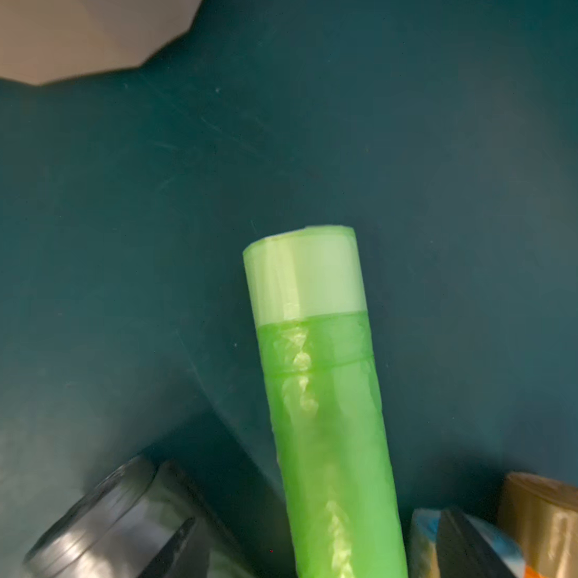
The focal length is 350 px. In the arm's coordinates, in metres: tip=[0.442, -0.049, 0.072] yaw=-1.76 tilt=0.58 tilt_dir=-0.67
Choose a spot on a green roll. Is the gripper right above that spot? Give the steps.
Green roll: pixel (304, 272)
Where the gripper would land: (292, 473)
Error right in the image ≈ 0.002 m
Error up in the image ≈ 0.065 m
Image right, in the arm's axes = (cos(yaw), sin(yaw)) = (cos(-1.76), sin(-1.76)) = (-0.188, -0.982)
Image up, in the arm's axes = (-sin(yaw), cos(yaw)) = (0.982, -0.188)
Move = error right × image right + error up × image up = 0.002 × (-0.188, -0.982) + 0.065 × (0.982, -0.188) = (0.063, -0.014) m
Goal = tip + move = (0.442, -0.049) + (0.063, -0.014) = (0.505, -0.063) m
Distance to move = √(0.063² + (-0.014)²) = 0.065 m
Lined up (within 0.02 m)? 0.065 ≥ 0.02, so no
